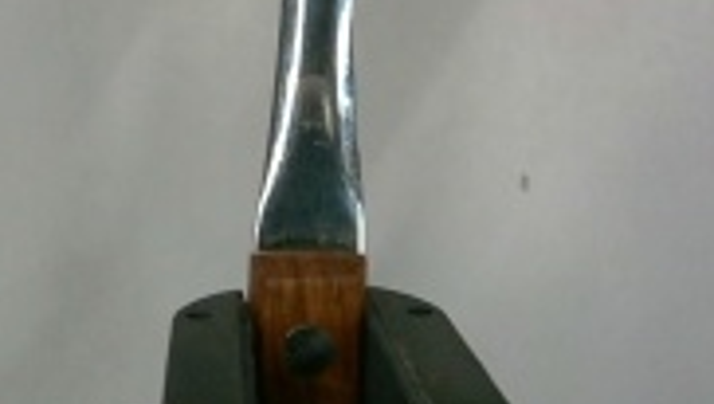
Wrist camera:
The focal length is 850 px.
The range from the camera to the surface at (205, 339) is 0.087 m.
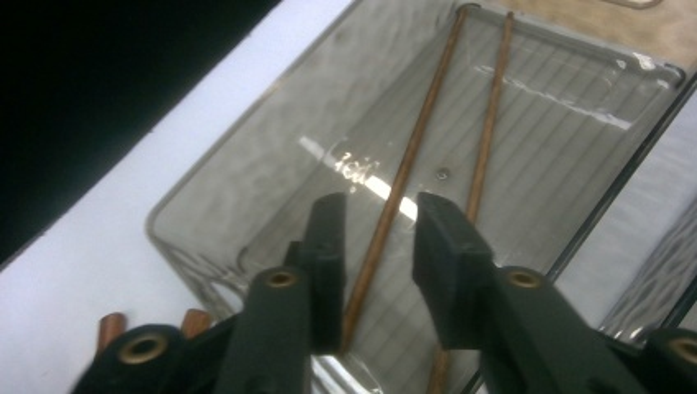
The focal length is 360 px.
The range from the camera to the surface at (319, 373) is 0.194 m.
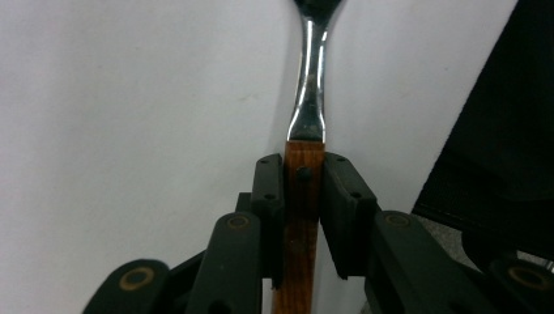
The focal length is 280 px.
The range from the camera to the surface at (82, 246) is 0.119 m.
